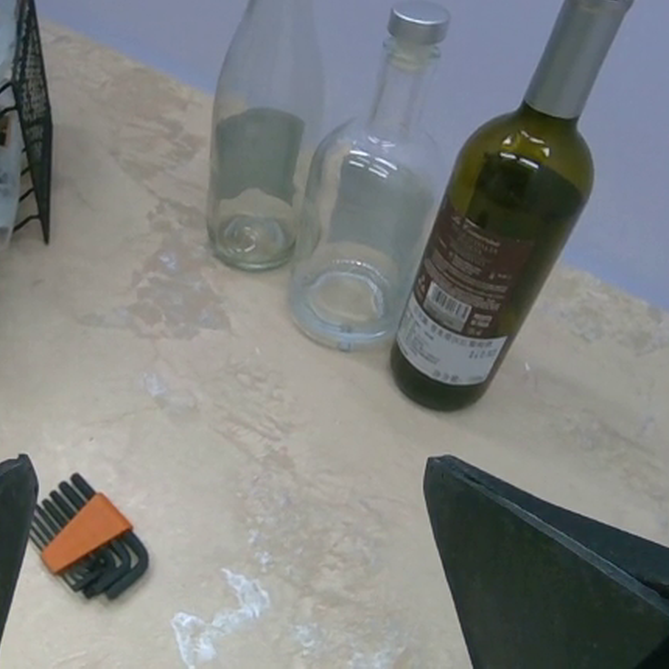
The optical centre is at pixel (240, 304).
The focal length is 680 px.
Estimate the position of the wine bottle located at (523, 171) with respect to the gripper's fingertips: three numbers x, y, z in cm, camera axes x right, y down, z forward. (14.9, -10.4, 20.2)
